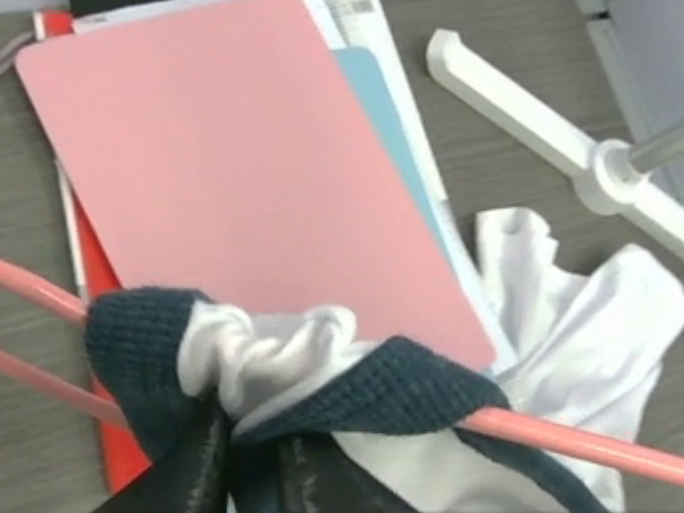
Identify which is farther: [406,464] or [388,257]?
[388,257]

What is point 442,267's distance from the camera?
55.6 cm

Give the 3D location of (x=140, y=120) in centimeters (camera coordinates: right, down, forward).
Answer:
(-12.9, -8.7, 49.6)

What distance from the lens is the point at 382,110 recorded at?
0.58 m

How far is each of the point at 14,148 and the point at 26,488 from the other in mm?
210

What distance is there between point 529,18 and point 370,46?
0.19 meters

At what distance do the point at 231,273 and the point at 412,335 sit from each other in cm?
13.0

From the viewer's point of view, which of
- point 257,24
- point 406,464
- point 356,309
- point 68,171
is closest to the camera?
point 406,464

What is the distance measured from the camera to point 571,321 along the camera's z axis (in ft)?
1.92

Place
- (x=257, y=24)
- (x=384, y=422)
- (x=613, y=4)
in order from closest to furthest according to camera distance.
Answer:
1. (x=384, y=422)
2. (x=257, y=24)
3. (x=613, y=4)

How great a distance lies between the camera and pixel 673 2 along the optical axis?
0.77 metres

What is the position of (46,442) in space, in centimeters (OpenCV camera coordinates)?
(-16.9, 10.6, 42.8)

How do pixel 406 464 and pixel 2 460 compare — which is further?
pixel 2 460

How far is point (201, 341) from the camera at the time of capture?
13.1cm

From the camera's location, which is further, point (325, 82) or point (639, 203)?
point (639, 203)

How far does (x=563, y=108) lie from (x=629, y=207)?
10.3cm

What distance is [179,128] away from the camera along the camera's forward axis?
50.6cm

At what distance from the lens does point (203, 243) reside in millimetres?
485

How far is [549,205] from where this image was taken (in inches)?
25.53

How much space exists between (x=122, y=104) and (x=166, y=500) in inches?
17.27

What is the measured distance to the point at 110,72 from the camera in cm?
49.8

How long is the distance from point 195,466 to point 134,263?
373mm

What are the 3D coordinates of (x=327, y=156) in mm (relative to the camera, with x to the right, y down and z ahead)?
(-11, -69, 547)
